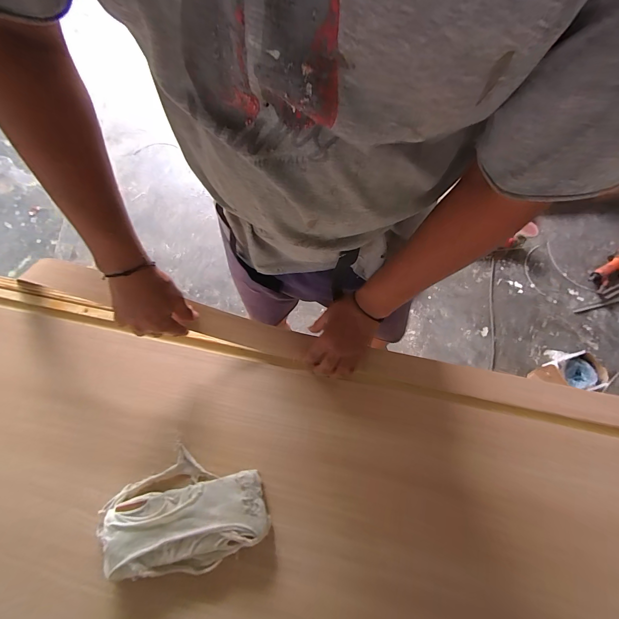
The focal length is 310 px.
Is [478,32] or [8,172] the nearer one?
[478,32]

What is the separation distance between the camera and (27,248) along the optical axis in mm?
1444

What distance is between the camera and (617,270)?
4.284 ft

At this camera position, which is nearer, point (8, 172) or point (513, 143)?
point (513, 143)

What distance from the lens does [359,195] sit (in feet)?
0.90

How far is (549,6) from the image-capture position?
0.14 m

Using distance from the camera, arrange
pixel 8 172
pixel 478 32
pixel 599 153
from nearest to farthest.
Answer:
pixel 478 32, pixel 599 153, pixel 8 172

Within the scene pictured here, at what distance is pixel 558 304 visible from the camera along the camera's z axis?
1.29m

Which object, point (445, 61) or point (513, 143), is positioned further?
point (513, 143)

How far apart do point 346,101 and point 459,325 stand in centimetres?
124.2

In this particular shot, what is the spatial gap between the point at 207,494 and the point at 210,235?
123.6 cm

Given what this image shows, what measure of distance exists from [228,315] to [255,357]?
86mm

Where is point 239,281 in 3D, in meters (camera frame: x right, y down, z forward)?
(-0.143, -0.057, 0.636)

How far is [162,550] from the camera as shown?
38.6 cm

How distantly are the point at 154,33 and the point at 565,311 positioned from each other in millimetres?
1582

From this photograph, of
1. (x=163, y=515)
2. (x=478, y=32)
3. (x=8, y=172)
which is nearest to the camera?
(x=478, y=32)

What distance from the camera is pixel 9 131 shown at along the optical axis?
0.945ft

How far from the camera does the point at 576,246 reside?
1.41 metres

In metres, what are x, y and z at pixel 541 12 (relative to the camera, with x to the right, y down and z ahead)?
(0.105, -0.134, 0.140)

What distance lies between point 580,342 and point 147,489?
1513 millimetres

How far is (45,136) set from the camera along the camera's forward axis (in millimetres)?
297

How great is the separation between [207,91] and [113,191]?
0.623 ft

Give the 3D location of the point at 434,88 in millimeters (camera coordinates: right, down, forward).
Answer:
(70, -123, 173)
